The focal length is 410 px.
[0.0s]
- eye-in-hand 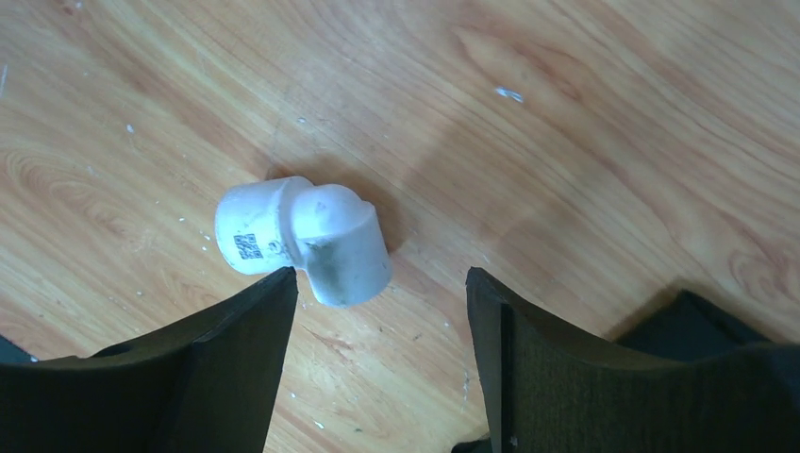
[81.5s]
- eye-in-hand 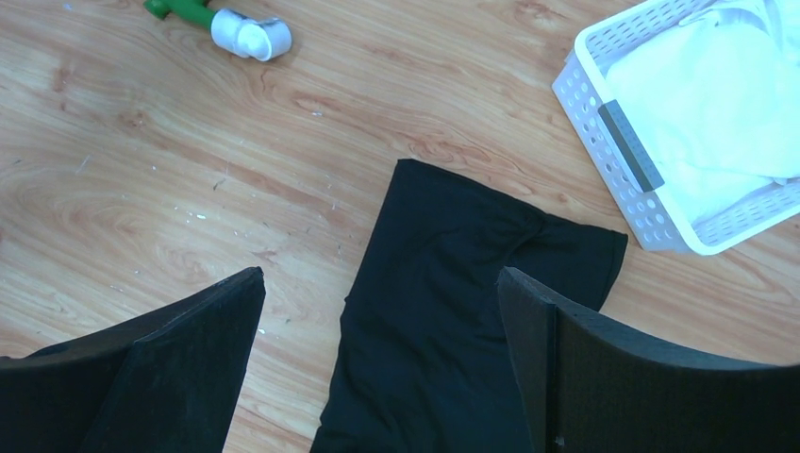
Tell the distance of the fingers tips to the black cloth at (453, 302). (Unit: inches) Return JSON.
{"result_in": 8.9}

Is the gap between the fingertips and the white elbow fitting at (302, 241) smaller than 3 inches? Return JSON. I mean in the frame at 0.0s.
{"result": true}

